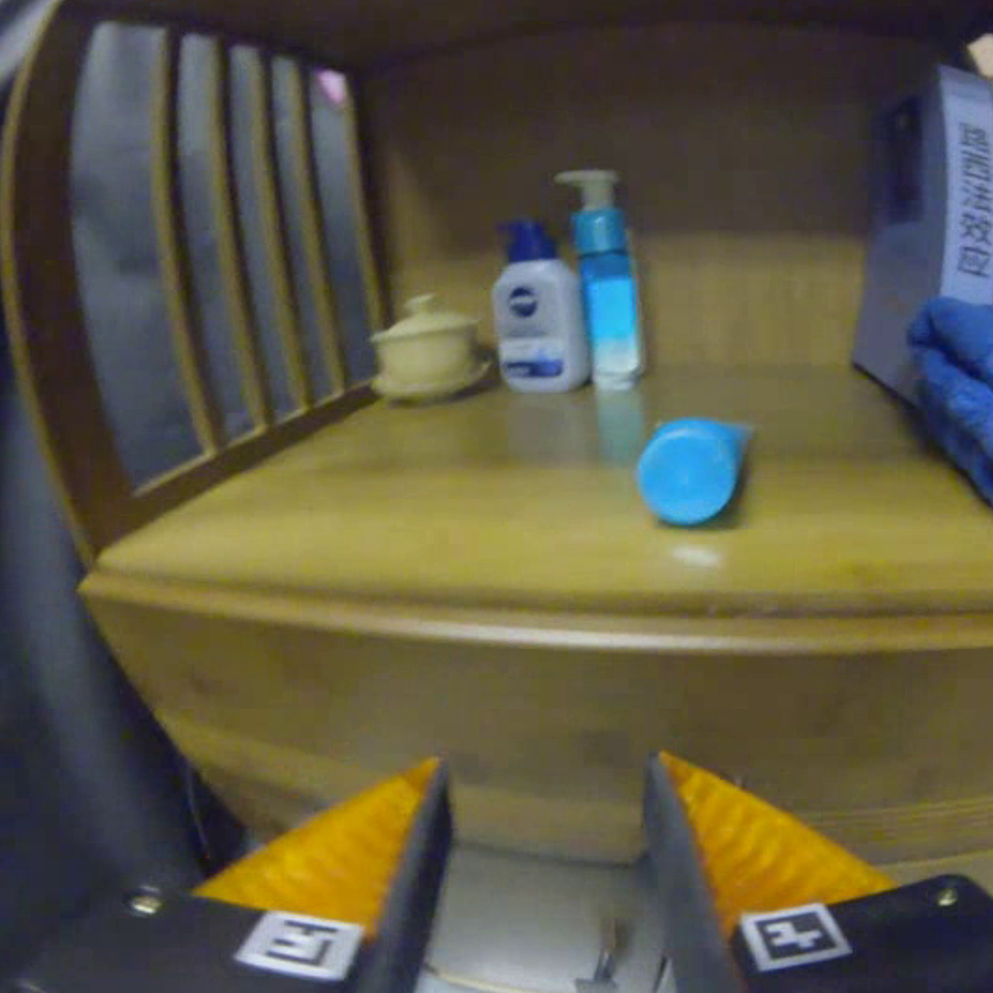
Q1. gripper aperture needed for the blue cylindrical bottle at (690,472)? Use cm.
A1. I'd put it at 3.3 centimeters.

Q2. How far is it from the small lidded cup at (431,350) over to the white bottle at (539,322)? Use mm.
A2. I get 78 millimeters.

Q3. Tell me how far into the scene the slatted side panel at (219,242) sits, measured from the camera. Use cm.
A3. 28.7 centimeters.

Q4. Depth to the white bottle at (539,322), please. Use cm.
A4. The camera is 38.2 centimeters from the white bottle at (539,322).

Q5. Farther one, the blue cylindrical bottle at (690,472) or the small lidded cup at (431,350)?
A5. The small lidded cup, by depth.

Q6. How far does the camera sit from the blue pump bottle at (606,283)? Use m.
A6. Roughly 0.373 meters from the viewpoint.

